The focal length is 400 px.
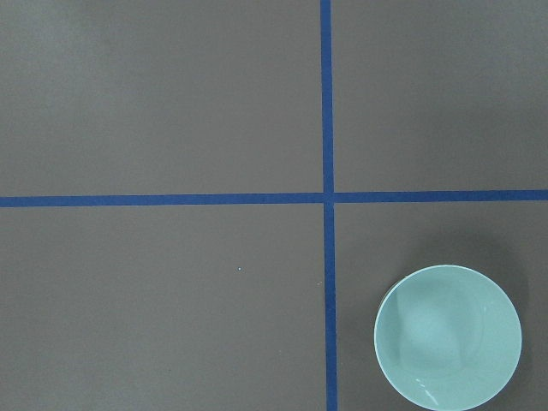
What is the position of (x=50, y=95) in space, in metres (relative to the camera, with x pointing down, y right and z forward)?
(-0.111, -0.222, 0.394)

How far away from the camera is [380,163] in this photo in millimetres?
378

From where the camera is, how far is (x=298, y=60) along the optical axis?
1.261 ft

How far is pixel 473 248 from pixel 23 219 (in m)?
0.436

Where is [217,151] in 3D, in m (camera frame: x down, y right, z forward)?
(-0.054, -0.054, 0.385)

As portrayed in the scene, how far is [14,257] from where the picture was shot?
0.391m

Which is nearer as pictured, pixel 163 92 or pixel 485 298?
pixel 485 298

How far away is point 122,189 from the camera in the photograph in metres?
0.388

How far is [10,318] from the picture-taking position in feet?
1.278

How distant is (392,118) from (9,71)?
0.382m

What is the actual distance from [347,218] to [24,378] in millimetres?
352

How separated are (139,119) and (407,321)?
321 mm

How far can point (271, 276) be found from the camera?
0.380 metres

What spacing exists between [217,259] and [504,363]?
10.77 inches

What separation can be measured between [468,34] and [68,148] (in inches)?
15.85

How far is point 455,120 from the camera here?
1.235 ft

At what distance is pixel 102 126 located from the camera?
0.391 meters

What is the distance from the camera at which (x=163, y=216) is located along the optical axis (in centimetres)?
38.6

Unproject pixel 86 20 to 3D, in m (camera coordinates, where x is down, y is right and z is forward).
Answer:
(-0.186, -0.186, 0.394)
